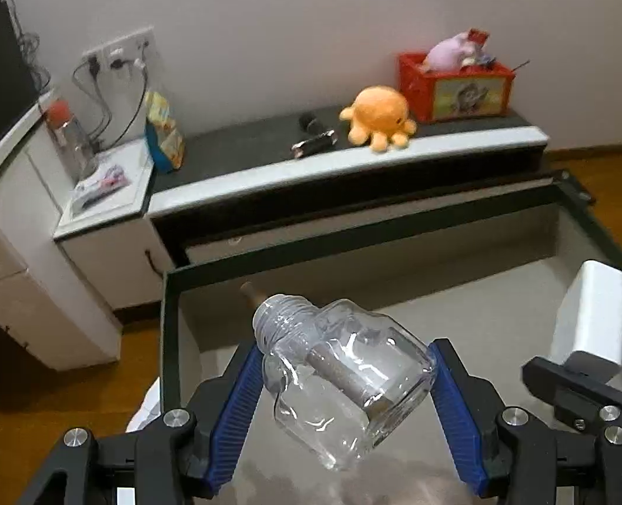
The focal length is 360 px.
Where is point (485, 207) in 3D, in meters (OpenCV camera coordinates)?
(0.113, -0.029, 0.215)

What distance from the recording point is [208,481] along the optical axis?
6.3 cm

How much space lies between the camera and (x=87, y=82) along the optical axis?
0.875 meters

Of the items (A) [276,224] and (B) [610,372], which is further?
(A) [276,224]

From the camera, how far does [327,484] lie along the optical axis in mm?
161

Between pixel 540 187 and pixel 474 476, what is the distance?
0.721ft

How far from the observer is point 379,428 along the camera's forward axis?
8.8 centimetres

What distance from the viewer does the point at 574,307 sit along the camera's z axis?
0.127 metres

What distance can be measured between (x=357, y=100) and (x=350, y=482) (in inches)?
35.76

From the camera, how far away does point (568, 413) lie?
9.3cm

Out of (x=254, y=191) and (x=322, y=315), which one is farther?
(x=254, y=191)

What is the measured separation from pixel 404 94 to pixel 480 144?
13.27 inches

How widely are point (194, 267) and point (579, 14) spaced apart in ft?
5.472

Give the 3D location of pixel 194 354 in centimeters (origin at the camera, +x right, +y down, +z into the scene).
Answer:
(-7.4, 6.4, 21.3)

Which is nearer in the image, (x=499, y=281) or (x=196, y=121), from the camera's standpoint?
(x=499, y=281)

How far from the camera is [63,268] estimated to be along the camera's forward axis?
0.849m

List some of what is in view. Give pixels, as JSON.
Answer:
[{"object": "clear plastic bottle", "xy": [351, 378]}]

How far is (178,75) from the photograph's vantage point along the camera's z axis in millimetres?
957
